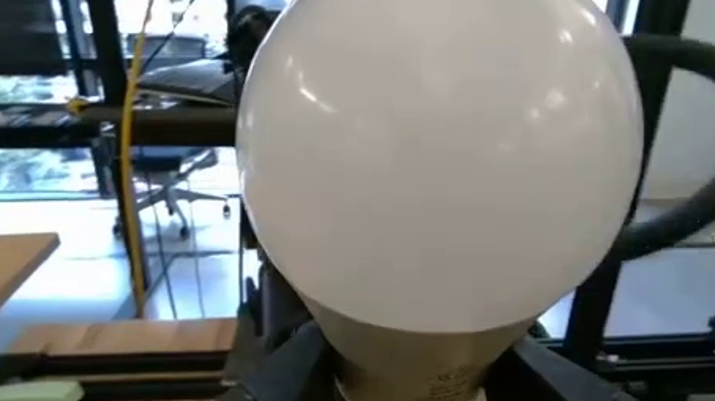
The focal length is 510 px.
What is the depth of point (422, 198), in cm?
6.6
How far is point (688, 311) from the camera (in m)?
2.032
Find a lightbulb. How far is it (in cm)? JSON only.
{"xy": [442, 134], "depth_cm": 6.4}
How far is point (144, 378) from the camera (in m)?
0.651
